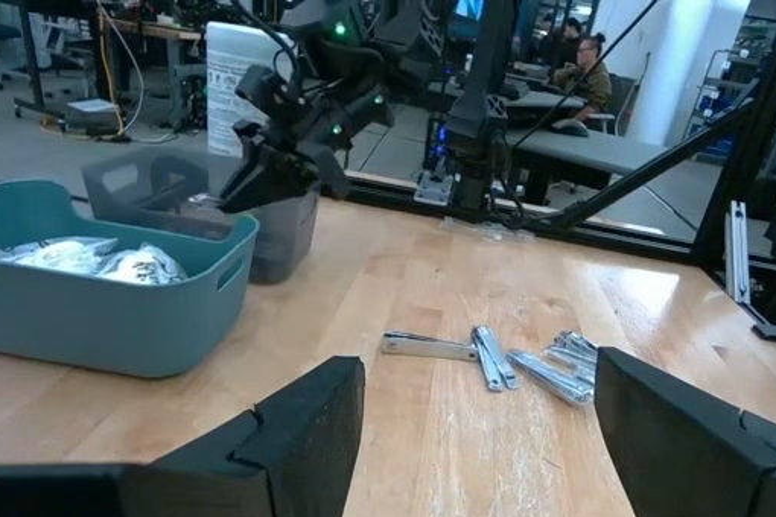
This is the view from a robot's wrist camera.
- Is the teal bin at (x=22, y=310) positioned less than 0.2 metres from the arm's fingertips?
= No.
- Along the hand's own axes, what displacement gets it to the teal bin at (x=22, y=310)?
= Left 0.259 metres, then down 0.063 metres, then forward 0.172 metres.
